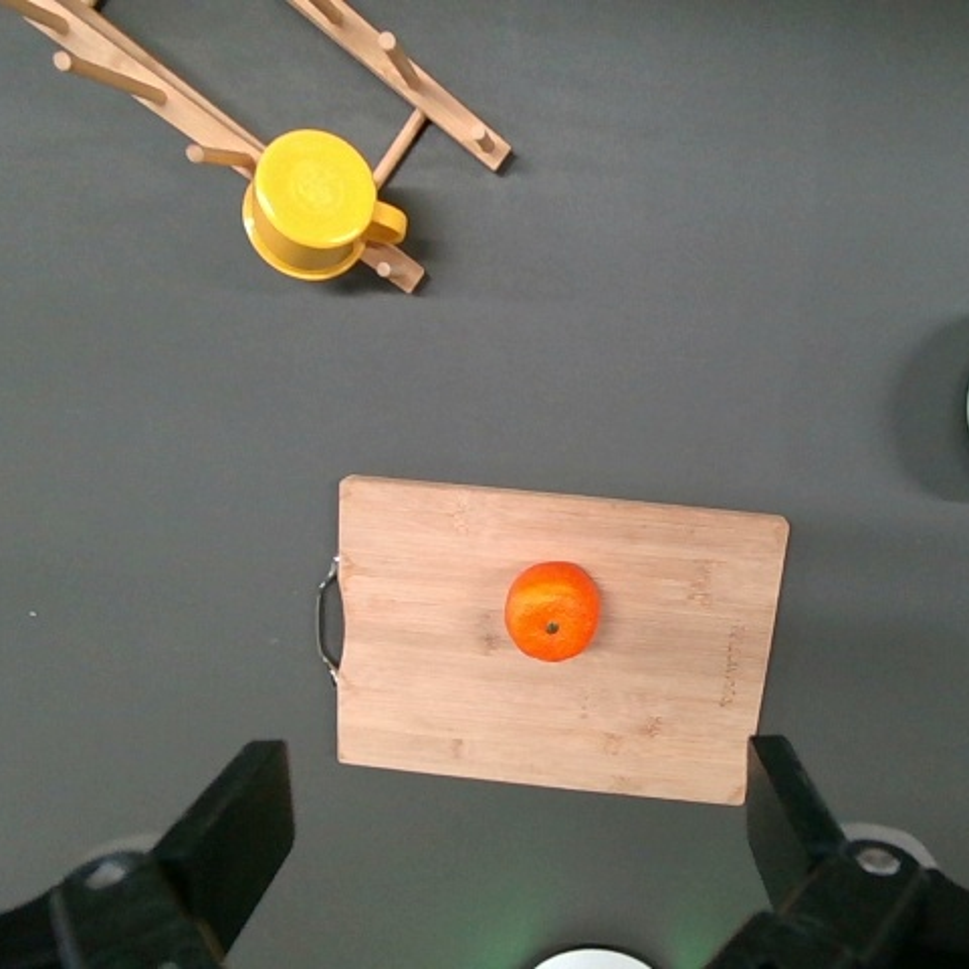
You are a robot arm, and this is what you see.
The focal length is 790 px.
### For this frame, decide whether the end effector is aligned with the orange to within 2 centimetres. (yes/no)
no

### Would a 30 centimetres advance of the TCP along its approach vector fall short of the orange? (yes/no)
yes

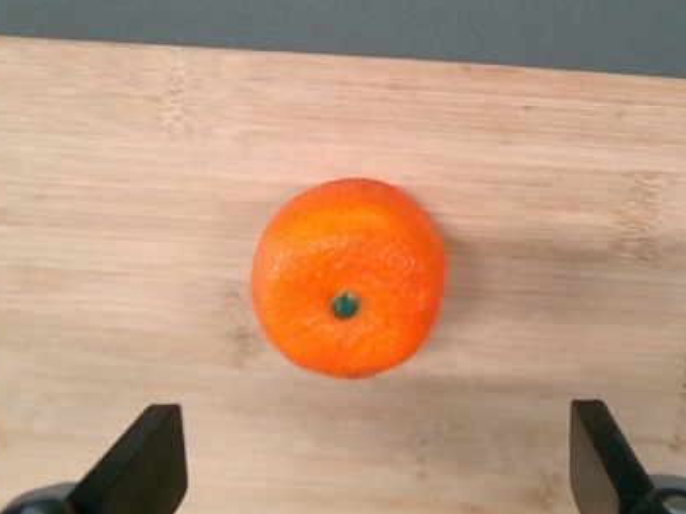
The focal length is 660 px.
### For this frame, decide whether the end effector is aligned with the board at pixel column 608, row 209 to within 3.9 centimetres. (yes/no)
no

### Would a 3 centimetres advance of the TCP along its approach vector fall short of the orange? (yes/no)
yes

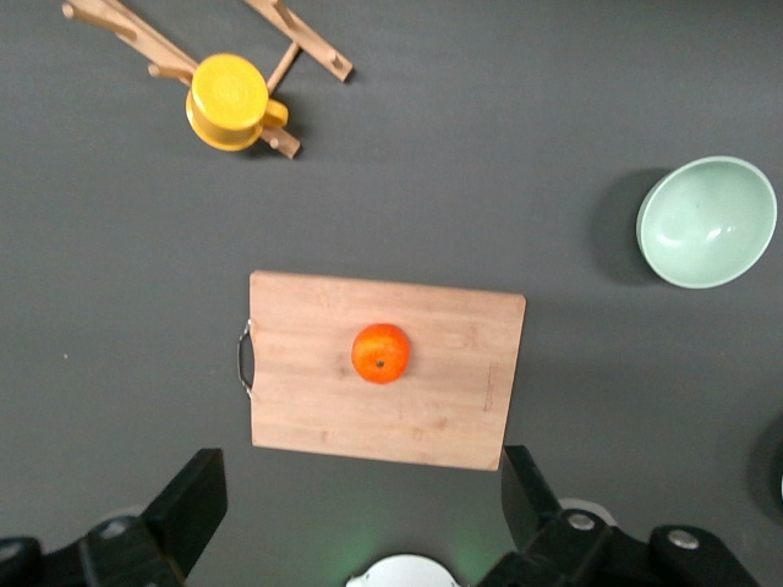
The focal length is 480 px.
### Would a 50 centimetres advance of the TCP along its approach vector fall short of the orange? (yes/no)
no

